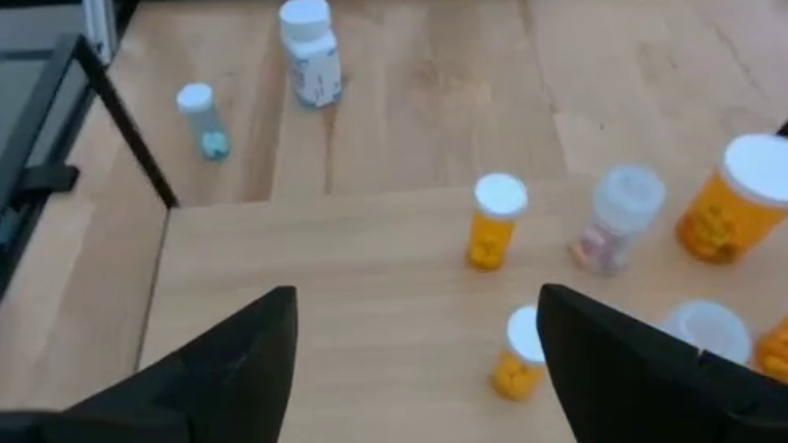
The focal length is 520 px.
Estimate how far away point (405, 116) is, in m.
0.454
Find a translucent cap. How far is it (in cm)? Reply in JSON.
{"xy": [305, 20], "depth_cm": 40.6}
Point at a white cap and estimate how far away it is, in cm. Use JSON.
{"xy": [772, 170], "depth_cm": 25.8}
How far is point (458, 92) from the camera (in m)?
0.469
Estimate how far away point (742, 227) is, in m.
0.277
